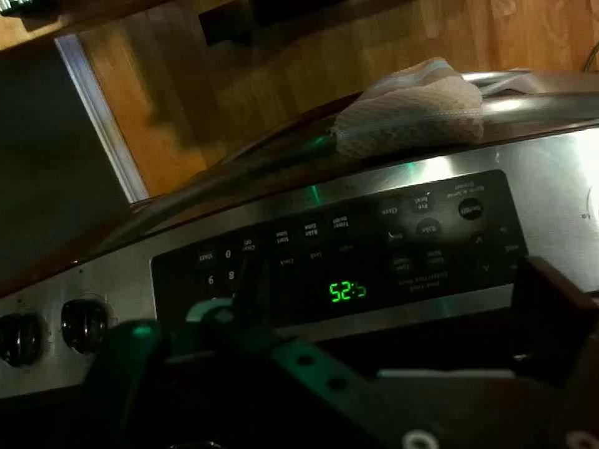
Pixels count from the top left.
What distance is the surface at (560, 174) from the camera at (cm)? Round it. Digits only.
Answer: 32
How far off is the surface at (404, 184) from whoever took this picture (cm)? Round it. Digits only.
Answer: 33
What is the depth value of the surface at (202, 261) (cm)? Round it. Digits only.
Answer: 36
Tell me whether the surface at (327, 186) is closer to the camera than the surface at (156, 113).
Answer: Yes
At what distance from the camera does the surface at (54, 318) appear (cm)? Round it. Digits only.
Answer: 38
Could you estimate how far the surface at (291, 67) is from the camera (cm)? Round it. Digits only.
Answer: 109
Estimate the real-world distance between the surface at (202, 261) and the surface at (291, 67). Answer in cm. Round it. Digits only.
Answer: 84
